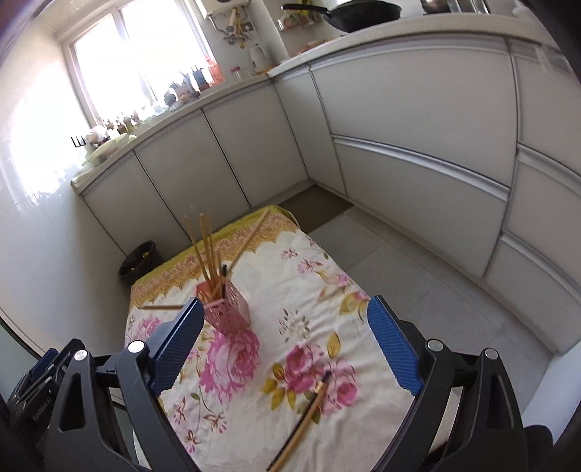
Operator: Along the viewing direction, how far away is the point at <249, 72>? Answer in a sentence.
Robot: The distance from the camera to the point at <249, 72> is 128.9 centimeters.
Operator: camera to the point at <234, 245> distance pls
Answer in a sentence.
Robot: Measured from the camera, the point at <234, 245> is 65.9 centimeters away.
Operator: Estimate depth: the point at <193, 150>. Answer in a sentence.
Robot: In camera coordinates, the point at <193, 150> has a depth of 100.7 centimeters.
